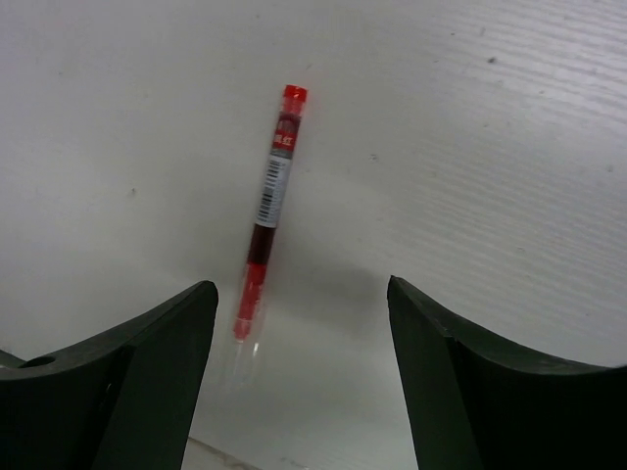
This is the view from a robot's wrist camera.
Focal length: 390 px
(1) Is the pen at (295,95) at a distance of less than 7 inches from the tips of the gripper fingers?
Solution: Yes
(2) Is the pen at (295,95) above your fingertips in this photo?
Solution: Yes
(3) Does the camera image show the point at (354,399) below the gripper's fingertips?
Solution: Yes
